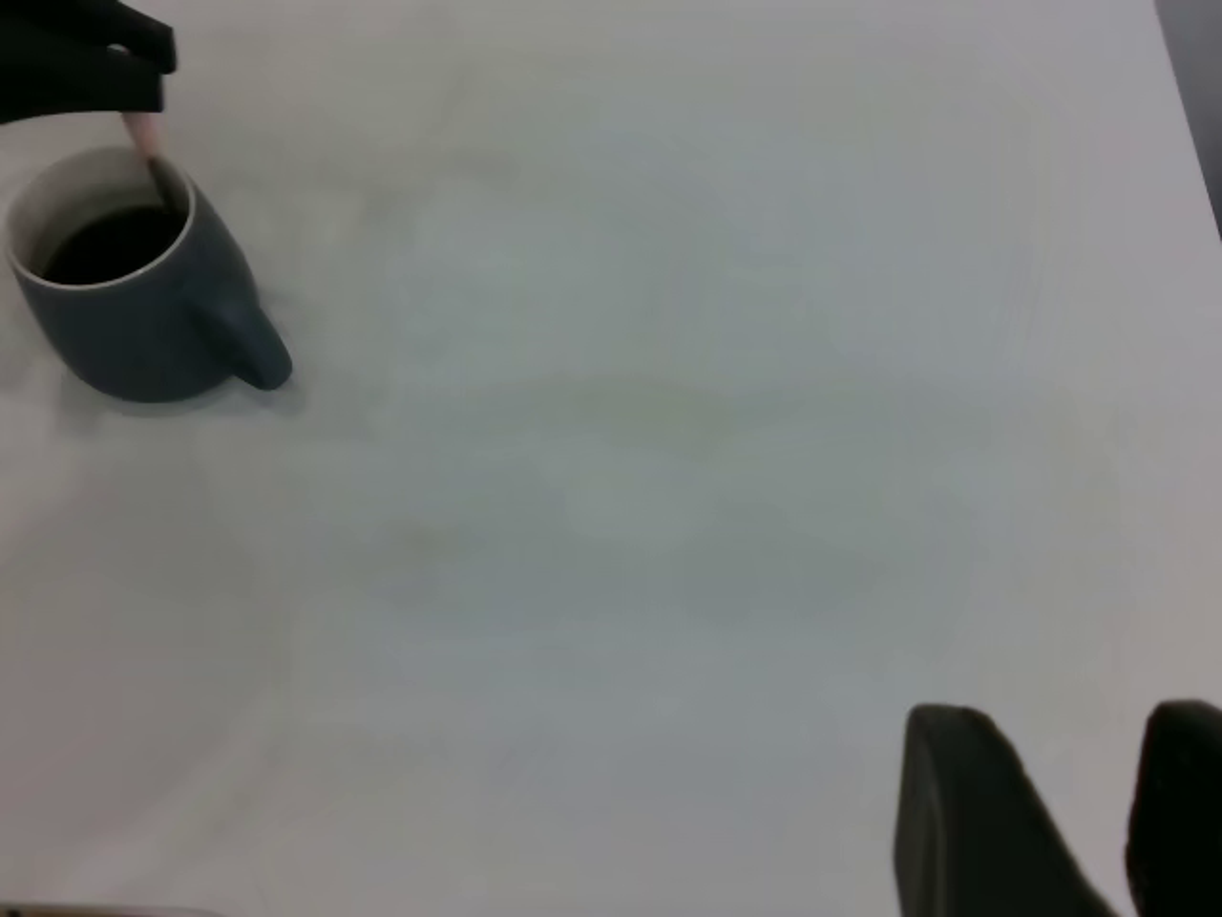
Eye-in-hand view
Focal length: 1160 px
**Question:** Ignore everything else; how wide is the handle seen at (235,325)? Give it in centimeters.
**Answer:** 2.9 cm

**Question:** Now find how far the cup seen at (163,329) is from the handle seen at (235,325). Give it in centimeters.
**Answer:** 3.0 cm

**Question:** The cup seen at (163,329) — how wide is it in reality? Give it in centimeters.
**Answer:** 8.9 cm

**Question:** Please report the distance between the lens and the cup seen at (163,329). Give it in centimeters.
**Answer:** 51.2 cm

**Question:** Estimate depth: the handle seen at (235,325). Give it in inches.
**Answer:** 20.3 in

